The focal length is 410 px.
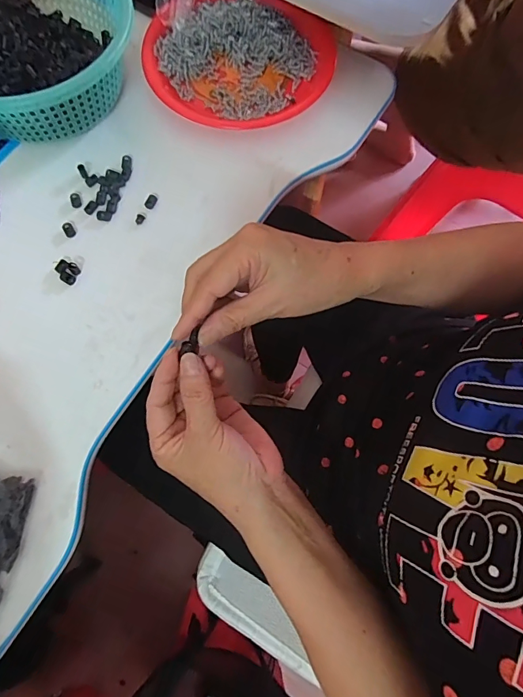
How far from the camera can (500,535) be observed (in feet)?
0.693

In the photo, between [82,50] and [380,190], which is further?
[380,190]

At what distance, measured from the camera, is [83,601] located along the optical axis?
0.875m

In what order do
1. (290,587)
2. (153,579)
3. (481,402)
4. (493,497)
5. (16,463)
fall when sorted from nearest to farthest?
(493,497), (481,402), (290,587), (16,463), (153,579)

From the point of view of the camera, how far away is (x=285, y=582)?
0.938 feet

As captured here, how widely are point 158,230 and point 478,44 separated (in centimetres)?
62.4

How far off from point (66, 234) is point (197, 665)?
65.5 cm

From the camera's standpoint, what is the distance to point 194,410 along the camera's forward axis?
0.892ft

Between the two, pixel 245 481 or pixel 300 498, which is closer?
pixel 245 481

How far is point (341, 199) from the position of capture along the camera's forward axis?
1.247 meters

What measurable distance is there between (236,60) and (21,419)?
495 mm

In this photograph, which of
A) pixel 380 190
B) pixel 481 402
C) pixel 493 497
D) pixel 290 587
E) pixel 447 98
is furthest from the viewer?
pixel 380 190

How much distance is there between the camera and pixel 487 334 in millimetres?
284

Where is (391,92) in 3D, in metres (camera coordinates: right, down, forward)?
(0.154, -0.313, 0.501)

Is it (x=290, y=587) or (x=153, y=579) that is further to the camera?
(x=153, y=579)

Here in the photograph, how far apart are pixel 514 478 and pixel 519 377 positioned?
5.6 cm

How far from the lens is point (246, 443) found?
0.292 meters

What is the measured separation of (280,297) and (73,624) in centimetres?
93.1

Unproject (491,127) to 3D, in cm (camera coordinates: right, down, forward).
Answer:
(34.8, -34.2, 64.7)

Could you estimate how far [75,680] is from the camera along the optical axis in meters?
0.837

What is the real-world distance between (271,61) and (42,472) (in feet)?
1.770

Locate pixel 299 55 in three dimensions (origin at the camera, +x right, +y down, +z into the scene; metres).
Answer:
(0.045, -0.371, 0.509)

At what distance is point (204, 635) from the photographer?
674mm
